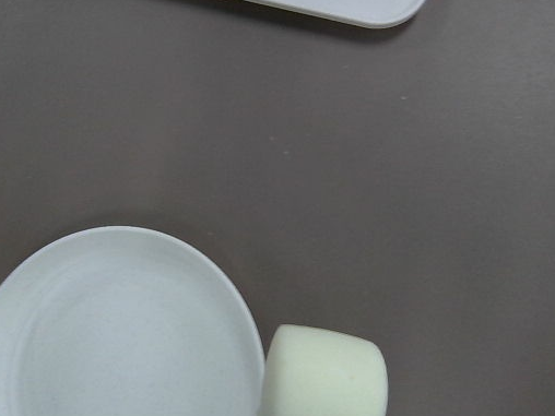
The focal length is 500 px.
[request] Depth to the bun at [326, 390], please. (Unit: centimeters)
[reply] 16.6 centimeters
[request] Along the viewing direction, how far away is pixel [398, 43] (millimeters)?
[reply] 355 millimeters
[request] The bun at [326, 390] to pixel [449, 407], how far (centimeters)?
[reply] 17.4 centimeters
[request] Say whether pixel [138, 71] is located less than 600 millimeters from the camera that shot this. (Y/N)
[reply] Y
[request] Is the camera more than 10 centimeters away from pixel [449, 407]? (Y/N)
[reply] Y
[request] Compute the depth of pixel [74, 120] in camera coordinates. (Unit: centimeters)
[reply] 38.0 centimeters
